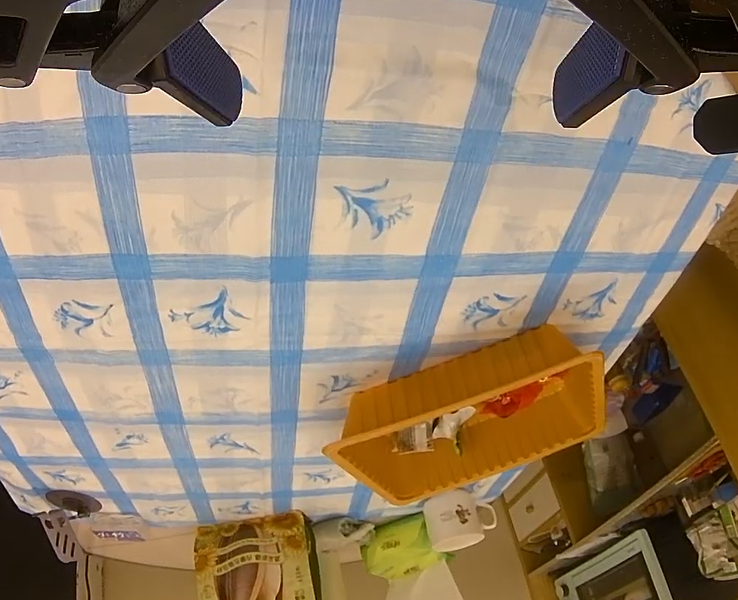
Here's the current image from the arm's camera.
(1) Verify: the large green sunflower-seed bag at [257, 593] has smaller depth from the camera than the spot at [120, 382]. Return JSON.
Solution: {"answer": false}
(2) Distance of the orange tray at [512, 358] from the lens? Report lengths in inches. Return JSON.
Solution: {"answer_in": 20.0}
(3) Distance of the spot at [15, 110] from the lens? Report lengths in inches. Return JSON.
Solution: {"answer_in": 10.8}
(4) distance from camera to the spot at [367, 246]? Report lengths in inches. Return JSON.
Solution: {"answer_in": 16.1}
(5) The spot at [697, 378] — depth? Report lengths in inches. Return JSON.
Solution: {"answer_in": 36.8}
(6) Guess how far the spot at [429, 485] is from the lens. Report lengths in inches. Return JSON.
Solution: {"answer_in": 25.5}
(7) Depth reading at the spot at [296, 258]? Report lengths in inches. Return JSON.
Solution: {"answer_in": 16.0}
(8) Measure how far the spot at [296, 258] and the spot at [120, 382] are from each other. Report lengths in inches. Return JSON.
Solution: {"answer_in": 9.1}
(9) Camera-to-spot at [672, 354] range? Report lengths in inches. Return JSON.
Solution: {"answer_in": 41.4}
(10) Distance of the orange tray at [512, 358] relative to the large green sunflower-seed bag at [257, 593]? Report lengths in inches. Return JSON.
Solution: {"answer_in": 20.7}
